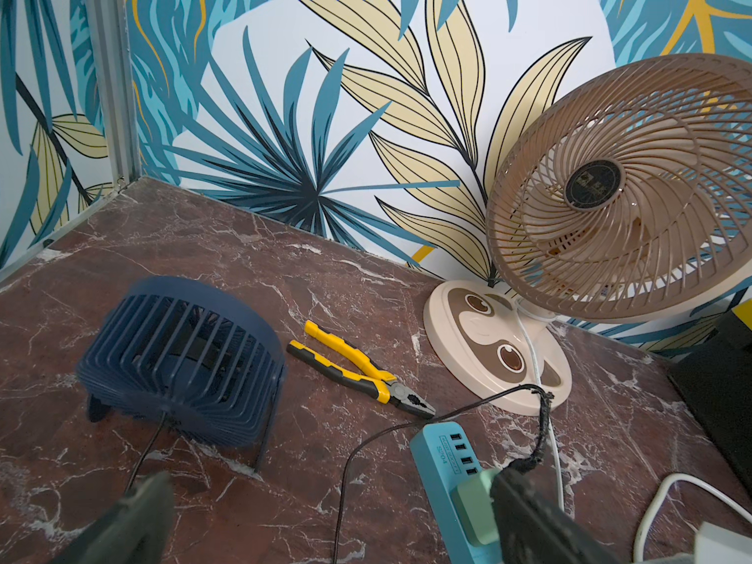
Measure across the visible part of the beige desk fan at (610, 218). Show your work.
True size ≈ 23.9 cm
Opposite edges: (541, 115), (674, 314)
Apparent size = √((674 − 541)² + (314 − 115)²) = 239 px
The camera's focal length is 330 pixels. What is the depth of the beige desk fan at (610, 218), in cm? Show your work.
Depth = focal length × true size / apparent size = 330 × 23.9 / 239 = 33.0 cm
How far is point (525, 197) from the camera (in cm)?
39.4
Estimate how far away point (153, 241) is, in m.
0.445
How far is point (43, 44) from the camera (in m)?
0.380
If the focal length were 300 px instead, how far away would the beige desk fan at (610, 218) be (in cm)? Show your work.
Depth = focal length × true size / apparent size = 300 × 23.9 / 239 = 30.0 cm
